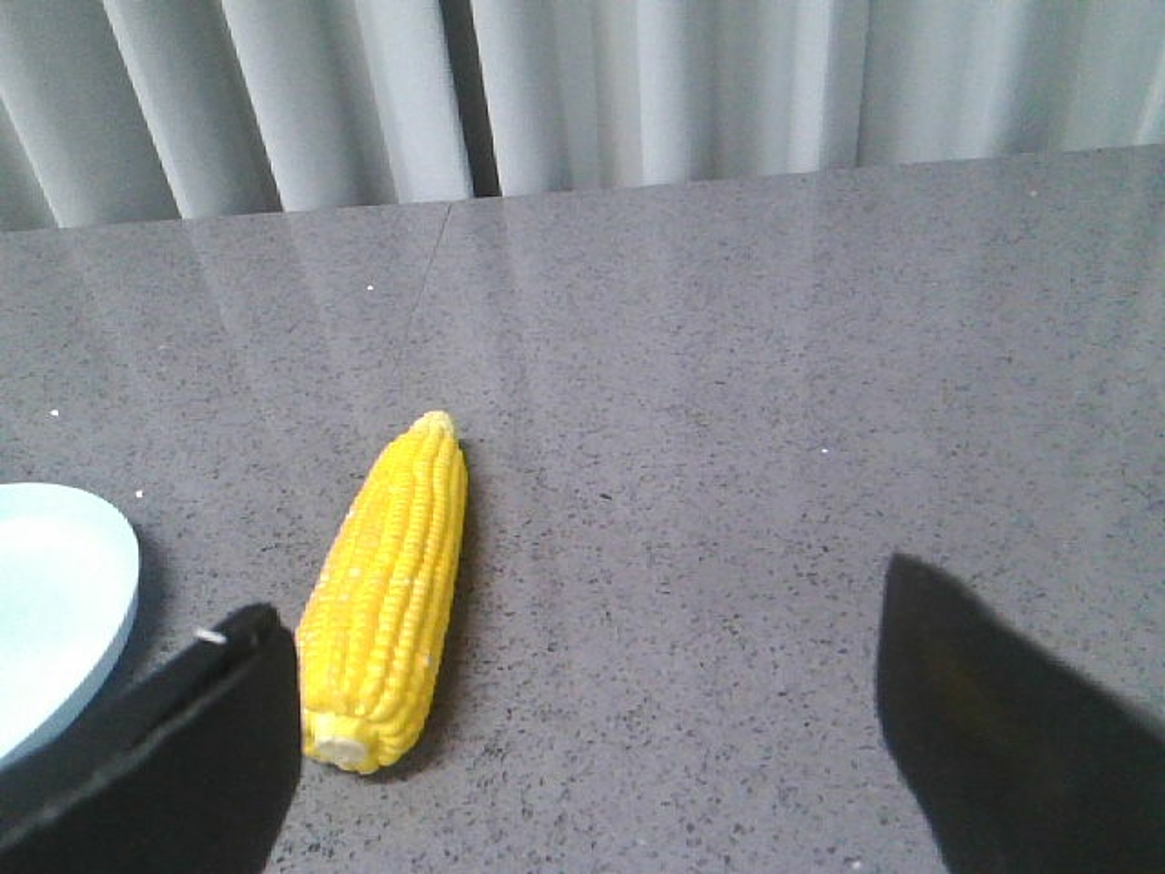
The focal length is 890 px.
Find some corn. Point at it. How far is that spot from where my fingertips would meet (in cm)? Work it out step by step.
Where the fingertips would meet: pixel (599, 662), depth ≈ 11.7 cm
Corn: pixel (386, 590), depth ≈ 31.7 cm
Forward = object depth - fingertip depth = 31.7 - 11.7 = 20.0 cm
Right of the fingertips ≈ -7.0 cm
Down from the fingertips ≈ 3.0 cm
Straight-line distance = √(forward² + right² + down²) = √(20.0² + (-7.0)² + 3.0²) = 21.4 cm
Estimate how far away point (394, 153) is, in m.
0.716
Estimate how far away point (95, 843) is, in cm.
7.2
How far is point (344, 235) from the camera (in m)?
0.675
